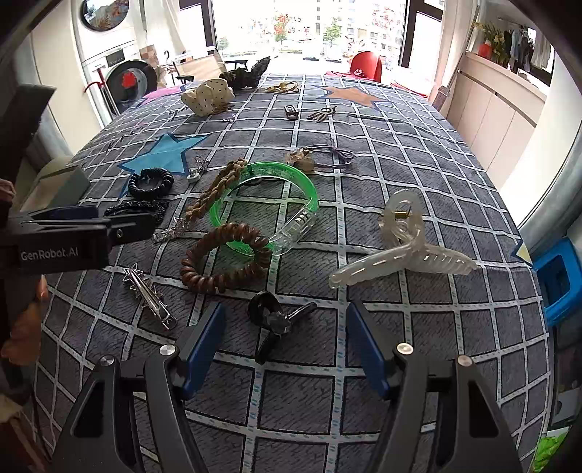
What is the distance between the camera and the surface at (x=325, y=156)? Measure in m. 0.205 m
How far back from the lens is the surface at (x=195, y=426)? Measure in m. 0.086 m
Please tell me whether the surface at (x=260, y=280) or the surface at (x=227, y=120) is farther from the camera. The surface at (x=227, y=120)
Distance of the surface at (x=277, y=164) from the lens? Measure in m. 0.163 m
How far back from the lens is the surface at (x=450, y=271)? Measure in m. 0.122 m
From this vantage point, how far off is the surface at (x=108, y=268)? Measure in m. 0.140 m
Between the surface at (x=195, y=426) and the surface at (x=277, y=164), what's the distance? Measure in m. 0.184 m
